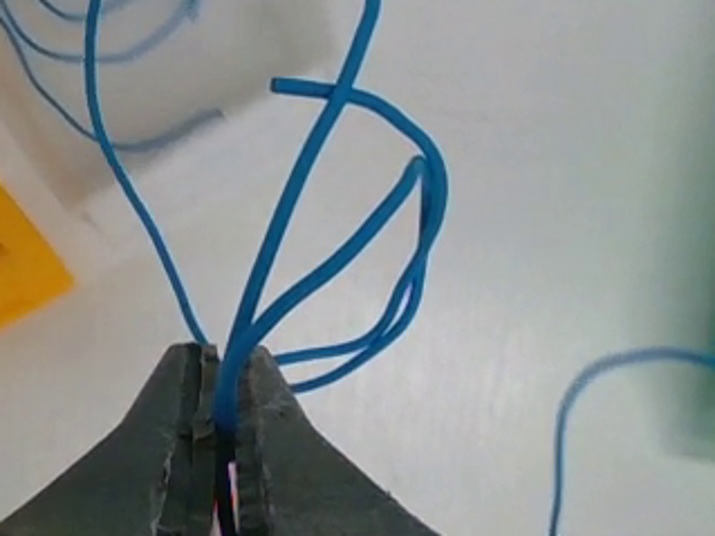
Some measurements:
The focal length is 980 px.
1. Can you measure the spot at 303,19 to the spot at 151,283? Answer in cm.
Looks like 11 centimetres.
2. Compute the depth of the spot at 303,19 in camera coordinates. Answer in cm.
It's about 35 centimetres away.
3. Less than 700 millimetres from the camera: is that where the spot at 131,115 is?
Yes
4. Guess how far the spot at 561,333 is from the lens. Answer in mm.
I'd estimate 376 millimetres.
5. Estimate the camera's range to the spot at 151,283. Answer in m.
Estimated at 0.35 metres.
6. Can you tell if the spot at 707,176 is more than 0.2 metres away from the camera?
Yes
